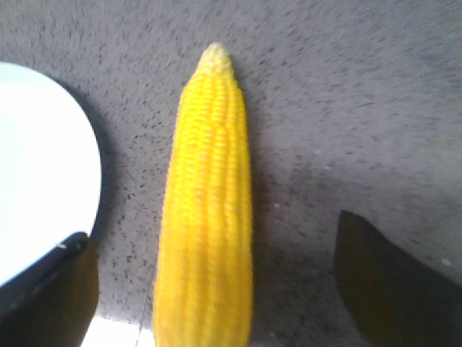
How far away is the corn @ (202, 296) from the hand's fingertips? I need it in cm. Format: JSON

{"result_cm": 7.3}

